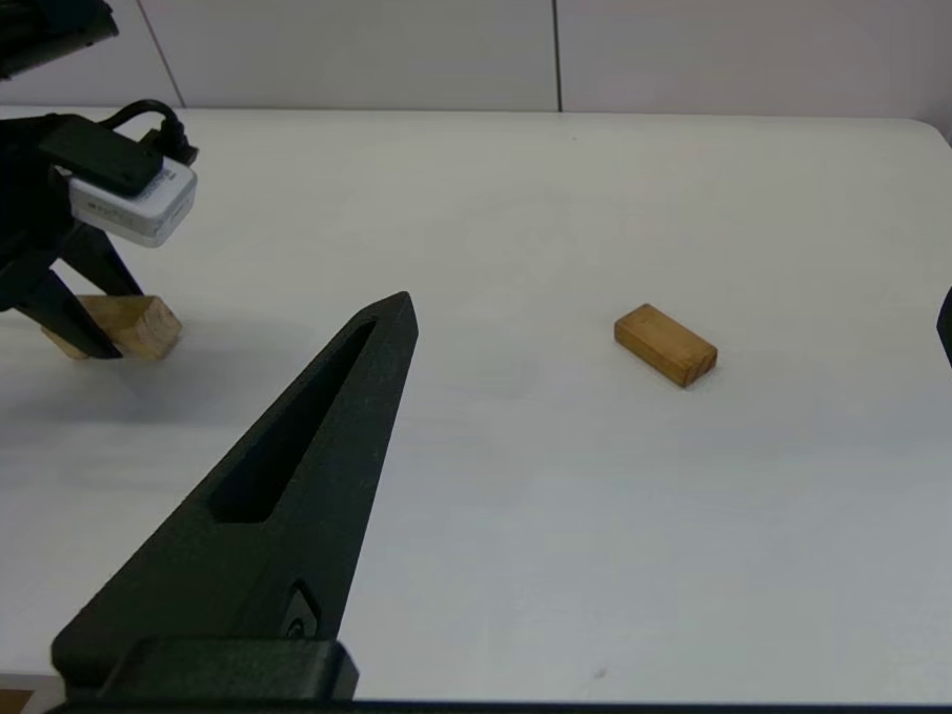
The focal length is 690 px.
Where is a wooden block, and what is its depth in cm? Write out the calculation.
Location: (660, 342)
Edge pixels: (623, 317), (705, 372)
Size in the image = √((705 - 623)² + (372 - 317)²) = 99 px
Physical size ≈ 5.9 cm
Depth = focal length · physical size / size in the image = 690 · 5.9 / 99 = 41.1 cm
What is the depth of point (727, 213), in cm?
53.9
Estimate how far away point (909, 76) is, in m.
0.623
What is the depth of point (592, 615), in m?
0.299
